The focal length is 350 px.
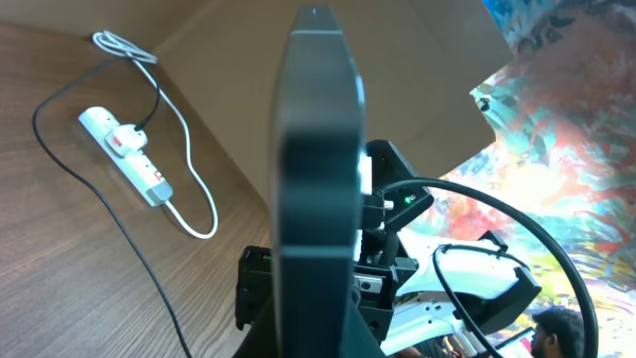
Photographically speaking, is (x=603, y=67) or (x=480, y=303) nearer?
(x=480, y=303)

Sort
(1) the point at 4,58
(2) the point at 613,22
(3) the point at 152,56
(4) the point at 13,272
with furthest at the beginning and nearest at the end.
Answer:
(2) the point at 613,22 > (3) the point at 152,56 > (1) the point at 4,58 > (4) the point at 13,272

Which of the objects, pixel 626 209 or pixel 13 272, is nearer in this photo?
pixel 13 272

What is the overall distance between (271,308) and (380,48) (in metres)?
0.942

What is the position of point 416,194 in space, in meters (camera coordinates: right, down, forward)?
(0.080, 0.013, 0.281)

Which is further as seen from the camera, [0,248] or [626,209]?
[626,209]

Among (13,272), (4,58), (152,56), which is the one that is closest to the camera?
(13,272)

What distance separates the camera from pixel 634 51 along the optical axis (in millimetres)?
2153

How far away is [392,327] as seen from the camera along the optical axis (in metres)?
0.494

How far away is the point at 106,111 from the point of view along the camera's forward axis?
24.27 inches

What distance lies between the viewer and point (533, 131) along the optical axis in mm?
2348

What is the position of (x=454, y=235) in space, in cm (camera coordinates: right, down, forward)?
(99.3, 40.9, 251.0)

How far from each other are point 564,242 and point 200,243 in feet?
8.848

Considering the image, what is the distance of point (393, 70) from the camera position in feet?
3.048

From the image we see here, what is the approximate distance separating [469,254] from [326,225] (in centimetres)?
41.1

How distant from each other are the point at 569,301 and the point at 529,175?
982 millimetres

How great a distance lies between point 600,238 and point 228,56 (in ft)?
9.115

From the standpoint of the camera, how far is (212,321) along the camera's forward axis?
1.898 ft

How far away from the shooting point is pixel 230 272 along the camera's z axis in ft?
2.302

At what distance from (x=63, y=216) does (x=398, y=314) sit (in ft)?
1.599

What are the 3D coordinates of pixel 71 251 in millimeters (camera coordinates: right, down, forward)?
(-321, 94, 436)

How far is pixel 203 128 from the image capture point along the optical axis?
0.990 meters

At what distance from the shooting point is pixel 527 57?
225.9 centimetres
